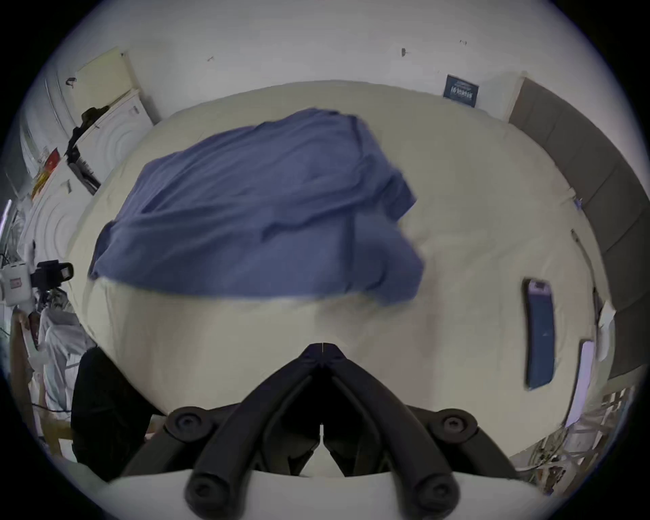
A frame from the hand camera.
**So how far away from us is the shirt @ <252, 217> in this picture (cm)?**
About 22.4cm

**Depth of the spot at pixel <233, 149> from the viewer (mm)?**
About 302mm

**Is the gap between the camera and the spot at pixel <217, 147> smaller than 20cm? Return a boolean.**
False

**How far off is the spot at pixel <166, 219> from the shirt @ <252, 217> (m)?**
About 0.163m

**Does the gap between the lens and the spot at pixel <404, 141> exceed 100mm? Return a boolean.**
True

